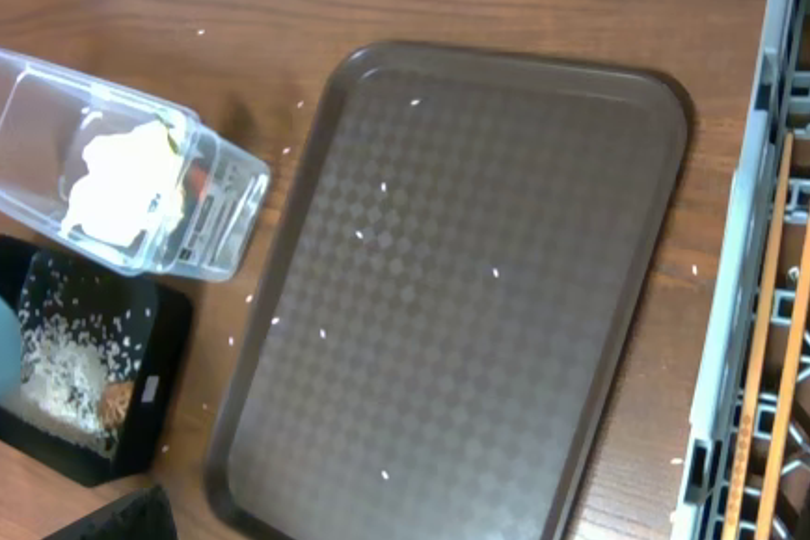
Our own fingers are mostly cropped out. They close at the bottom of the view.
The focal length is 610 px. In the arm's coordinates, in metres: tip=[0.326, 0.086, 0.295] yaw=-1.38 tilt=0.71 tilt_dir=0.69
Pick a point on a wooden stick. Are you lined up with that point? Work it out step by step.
Wooden stick: at (740, 472)
Going straight down, the gripper lands at: (681, 452)
Offset right in the picture ≈ 0.033 m
Offset up in the picture ≈ -0.008 m
Picture right, in the arm's axes = (cos(yaw), sin(yaw)) = (cos(-1.38), sin(-1.38)) = (0.190, -0.982)
Picture up, in the arm's axes = (-sin(yaw), cos(yaw)) = (0.982, 0.190)
Move = offset right × picture right + offset up × picture up = 0.033 × (0.190, -0.982) + (-0.008) × (0.982, 0.190) = (-0.002, -0.034) m
Goal = tip + move = (0.326, 0.086) + (-0.002, -0.034) = (0.324, 0.052) m
Length of the move = √((-0.002)² + (-0.034)²) = 0.034 m
Lined up (within 0.02 m)? 0.034 ≥ 0.02, so no
